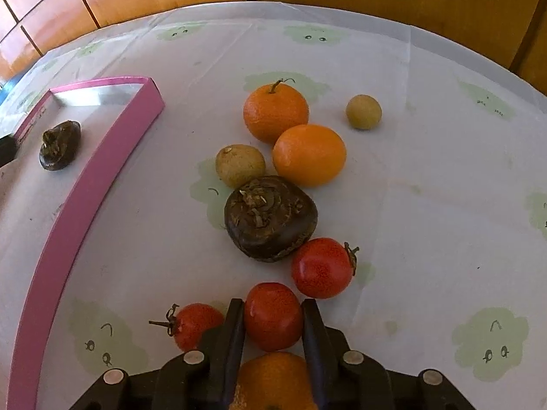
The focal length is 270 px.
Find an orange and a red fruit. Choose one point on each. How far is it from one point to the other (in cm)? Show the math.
Orange: at (308, 152), depth: about 12.9 cm
Red fruit: at (272, 307), depth: about 10.3 cm
Offset in the image plane: about 7.2 cm
Depth offset = 12.9 - 10.3 = 2.6 cm
Straight-line distance = sqrt(offset in the image plane^2 + depth offset^2) = sqrt(7.2^2 + 2.6^2) = 7.7 cm
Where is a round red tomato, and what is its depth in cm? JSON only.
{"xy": [194, 319], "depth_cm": 10.8}
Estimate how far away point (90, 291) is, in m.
0.138
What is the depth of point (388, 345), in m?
0.115
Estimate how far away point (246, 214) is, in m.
0.124
